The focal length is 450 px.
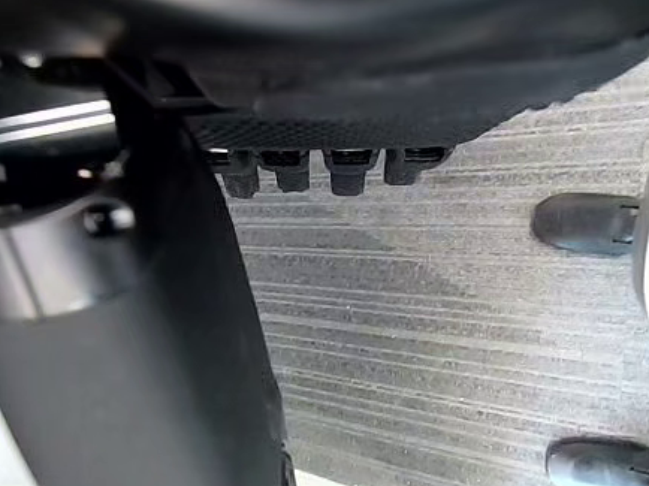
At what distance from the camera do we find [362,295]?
654 mm

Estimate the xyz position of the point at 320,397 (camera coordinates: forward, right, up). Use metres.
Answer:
(0.680, -0.006, -0.238)

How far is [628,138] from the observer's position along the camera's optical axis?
20.74 inches

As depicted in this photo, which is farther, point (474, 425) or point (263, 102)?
point (474, 425)

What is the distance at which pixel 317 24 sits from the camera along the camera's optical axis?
4.7 cm

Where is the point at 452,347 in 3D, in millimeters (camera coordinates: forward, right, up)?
(600, 171, -141)

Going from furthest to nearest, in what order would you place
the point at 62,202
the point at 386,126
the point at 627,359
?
the point at 627,359, the point at 386,126, the point at 62,202

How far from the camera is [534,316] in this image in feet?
1.842

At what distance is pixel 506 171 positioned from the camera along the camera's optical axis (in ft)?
1.896

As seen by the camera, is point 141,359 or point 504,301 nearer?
point 141,359

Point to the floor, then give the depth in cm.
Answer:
[429, 358], 61.3 cm

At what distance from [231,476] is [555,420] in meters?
0.603

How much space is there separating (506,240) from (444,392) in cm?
21.9

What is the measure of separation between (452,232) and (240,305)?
0.569 meters

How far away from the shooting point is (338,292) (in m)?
0.669

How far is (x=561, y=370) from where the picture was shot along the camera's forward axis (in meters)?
0.549

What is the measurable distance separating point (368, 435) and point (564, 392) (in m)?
0.269

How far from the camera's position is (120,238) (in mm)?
46
